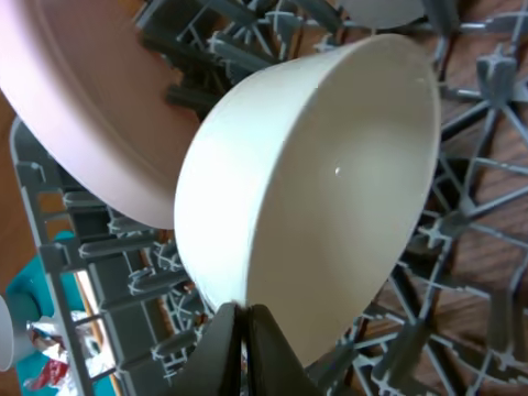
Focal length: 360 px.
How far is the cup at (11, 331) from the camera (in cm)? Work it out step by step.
Physical size ≈ 10.6 cm
Opposite edges: (11, 293), (11, 366)
Size in the image = 366 - 293 = 73 px
Distance from the camera = focal length · physical size / size in the image = 360 · 10.6 / 73 = 52.3 cm
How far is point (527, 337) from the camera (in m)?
0.198
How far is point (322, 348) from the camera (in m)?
0.144
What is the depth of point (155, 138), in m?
0.201
